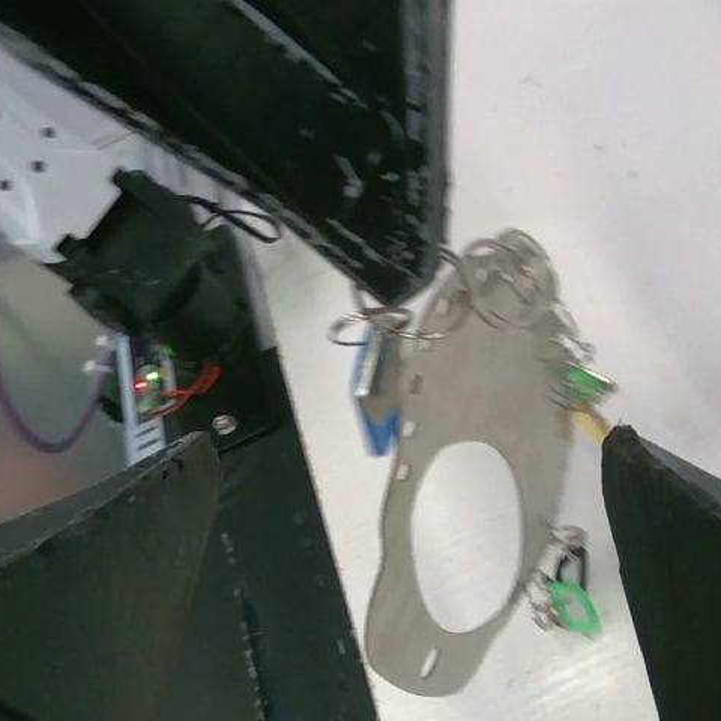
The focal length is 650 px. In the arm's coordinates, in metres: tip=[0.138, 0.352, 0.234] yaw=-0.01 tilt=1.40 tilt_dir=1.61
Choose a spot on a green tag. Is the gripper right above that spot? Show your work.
Green tag: at (570, 597)
Where the gripper would land: (541, 602)
Error right in the image ≈ 0.015 m
Error up in the image ≈ 0.001 m
Image right, in the arm's axes = (cos(yaw), sin(yaw)) = (cos(-0.01), sin(-0.01)) = (1.000, -0.010)
Image up, in the arm's axes = (-sin(yaw), cos(yaw)) = (0.010, 1.000)
Move = error right × image right + error up × image up = 0.015 × (1.000, -0.010) + 0.001 × (0.010, 1.000) = (0.015, 0.001) m
Goal = tip + move = (0.138, 0.352) + (0.015, 0.001) = (0.153, 0.353) m
Distance to move = √(0.015² + 0.001²) = 0.015 m
Lined up (within 0.02 m)? 0.015 < 0.02, so yes
